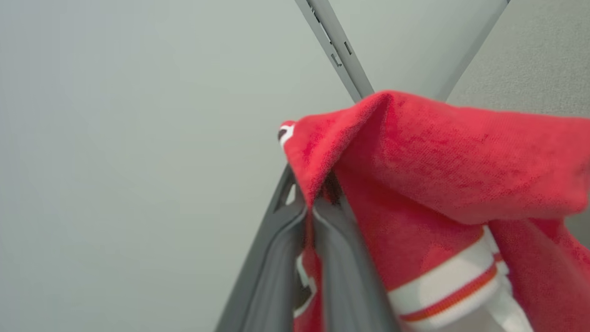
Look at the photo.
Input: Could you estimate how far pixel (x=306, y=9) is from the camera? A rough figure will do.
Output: about 71 centimeters
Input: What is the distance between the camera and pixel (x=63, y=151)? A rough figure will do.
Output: about 46 centimeters
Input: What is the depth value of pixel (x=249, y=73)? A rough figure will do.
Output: about 64 centimeters
